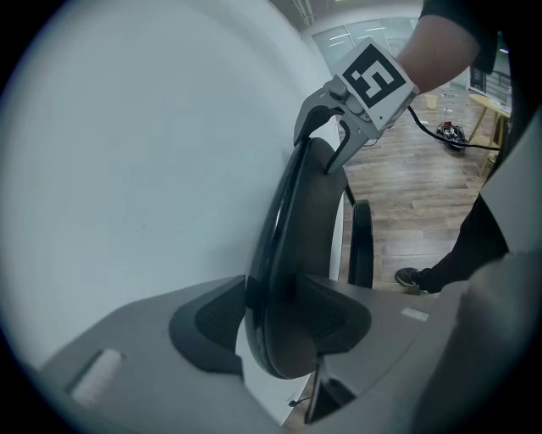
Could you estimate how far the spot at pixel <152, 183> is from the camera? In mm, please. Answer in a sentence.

The spot at pixel <152, 183> sits about 92 millimetres away.

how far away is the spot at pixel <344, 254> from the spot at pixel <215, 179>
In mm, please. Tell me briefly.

~1003 millimetres

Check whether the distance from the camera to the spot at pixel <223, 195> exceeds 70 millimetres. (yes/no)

Yes

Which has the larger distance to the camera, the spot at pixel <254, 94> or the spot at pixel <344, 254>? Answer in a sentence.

The spot at pixel <344, 254>, it's more distant.

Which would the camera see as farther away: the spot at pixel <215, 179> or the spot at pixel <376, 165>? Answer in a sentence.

The spot at pixel <376, 165> lies farther out.

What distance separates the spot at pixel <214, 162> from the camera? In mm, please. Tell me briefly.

144 millimetres, roughly.

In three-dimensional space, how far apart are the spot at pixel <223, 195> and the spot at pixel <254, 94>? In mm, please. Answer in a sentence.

My estimate is 212 millimetres.

